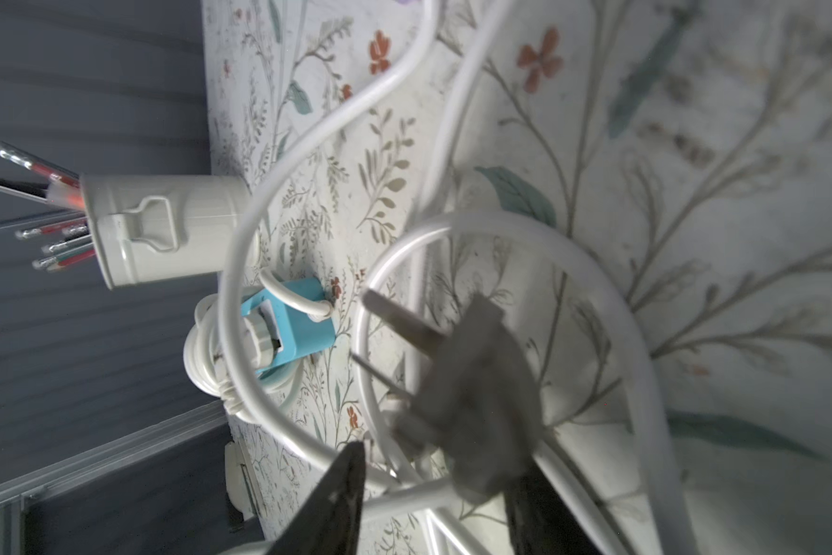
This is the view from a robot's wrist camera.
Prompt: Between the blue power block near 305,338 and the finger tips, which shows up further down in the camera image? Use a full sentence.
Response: In the camera image, the finger tips appear further down.

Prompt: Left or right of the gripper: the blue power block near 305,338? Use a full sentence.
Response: To line up with the blue power block near 305,338, the gripper must shift left.

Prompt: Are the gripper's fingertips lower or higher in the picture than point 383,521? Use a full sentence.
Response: In the picture, the gripper's fingertips appear higher than point 383,521.

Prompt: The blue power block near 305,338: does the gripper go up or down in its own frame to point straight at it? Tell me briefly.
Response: The gripper should go down.

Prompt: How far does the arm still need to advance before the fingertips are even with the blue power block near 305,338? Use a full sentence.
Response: The approach-axis offset between the TCP and the blue power block near 305,338 is 10.7 centimeters.

